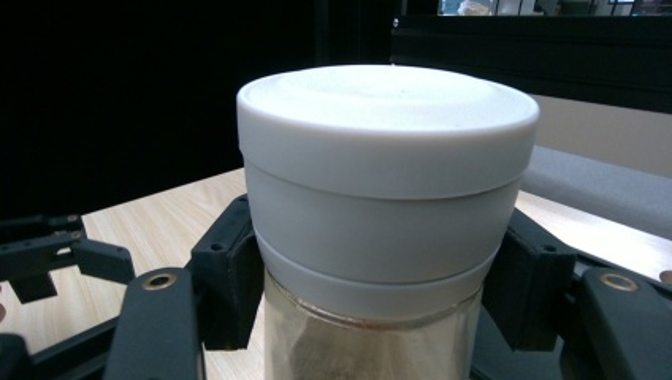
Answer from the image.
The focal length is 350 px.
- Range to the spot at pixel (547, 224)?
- roughly 438 mm
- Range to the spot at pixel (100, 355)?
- roughly 66 mm
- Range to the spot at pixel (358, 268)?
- roughly 61 mm
